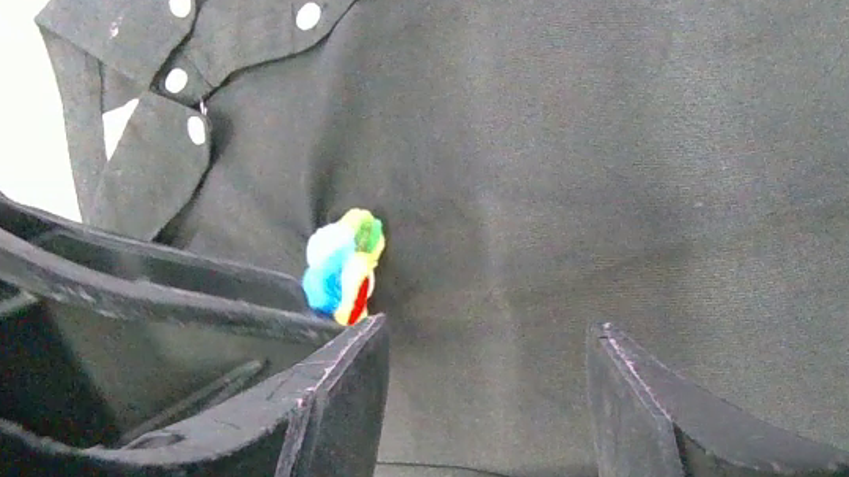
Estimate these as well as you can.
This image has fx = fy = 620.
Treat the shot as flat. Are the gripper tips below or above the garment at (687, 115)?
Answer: Below.
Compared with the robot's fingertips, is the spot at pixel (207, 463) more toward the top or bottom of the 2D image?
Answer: Bottom.
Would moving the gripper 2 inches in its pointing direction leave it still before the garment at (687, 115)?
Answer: Yes.
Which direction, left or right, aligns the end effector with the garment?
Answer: Right.
